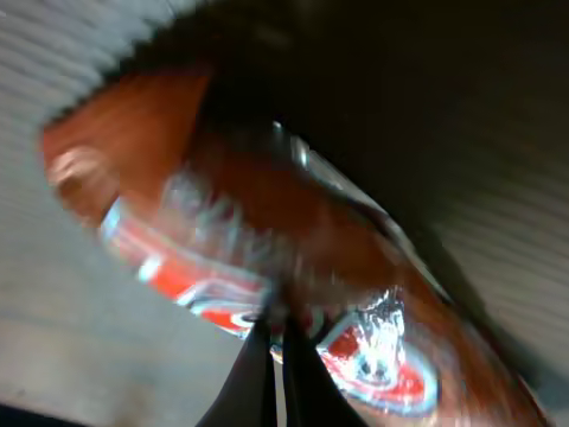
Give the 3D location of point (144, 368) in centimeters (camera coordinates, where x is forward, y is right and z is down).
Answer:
(17.2, -6.4, 7.0)

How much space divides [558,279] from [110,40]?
0.339ft

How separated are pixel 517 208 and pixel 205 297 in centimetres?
6.5

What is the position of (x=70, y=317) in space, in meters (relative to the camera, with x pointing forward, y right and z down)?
(0.142, -0.081, 0.039)

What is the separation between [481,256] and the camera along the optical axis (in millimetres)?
86

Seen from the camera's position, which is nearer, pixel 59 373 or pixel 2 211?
pixel 2 211

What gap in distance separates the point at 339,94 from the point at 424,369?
0.072 meters

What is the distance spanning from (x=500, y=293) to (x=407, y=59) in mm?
66

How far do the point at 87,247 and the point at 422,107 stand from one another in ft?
0.302

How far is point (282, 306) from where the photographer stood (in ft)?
0.272

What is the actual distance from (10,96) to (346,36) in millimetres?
63

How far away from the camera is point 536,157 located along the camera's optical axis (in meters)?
0.066

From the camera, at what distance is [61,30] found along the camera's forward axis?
0.195ft

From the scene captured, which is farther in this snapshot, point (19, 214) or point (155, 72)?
point (19, 214)

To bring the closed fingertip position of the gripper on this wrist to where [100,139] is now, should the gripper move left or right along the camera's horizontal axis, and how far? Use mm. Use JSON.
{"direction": "left", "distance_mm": 28}

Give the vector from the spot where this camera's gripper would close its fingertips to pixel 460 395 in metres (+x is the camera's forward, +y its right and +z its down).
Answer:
(0.007, 0.050, 0.013)

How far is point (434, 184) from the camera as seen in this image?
2.90 inches

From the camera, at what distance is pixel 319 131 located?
6.8 centimetres

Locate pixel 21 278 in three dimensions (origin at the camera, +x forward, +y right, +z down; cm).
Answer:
(12.4, -8.8, 2.2)

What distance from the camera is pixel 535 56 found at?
0.054 metres

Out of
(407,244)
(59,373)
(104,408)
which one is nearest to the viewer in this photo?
(407,244)

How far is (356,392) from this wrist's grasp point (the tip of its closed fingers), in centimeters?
2.5

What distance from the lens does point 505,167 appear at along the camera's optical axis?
69 millimetres

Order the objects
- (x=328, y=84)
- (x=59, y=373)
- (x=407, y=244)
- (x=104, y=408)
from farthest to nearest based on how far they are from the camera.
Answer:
(x=104, y=408) > (x=59, y=373) > (x=407, y=244) > (x=328, y=84)

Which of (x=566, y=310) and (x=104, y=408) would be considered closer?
(x=566, y=310)

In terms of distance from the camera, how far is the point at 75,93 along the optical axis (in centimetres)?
6.8

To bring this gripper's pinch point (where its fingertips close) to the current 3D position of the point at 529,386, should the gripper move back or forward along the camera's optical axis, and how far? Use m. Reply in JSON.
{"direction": "forward", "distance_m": 0.036}
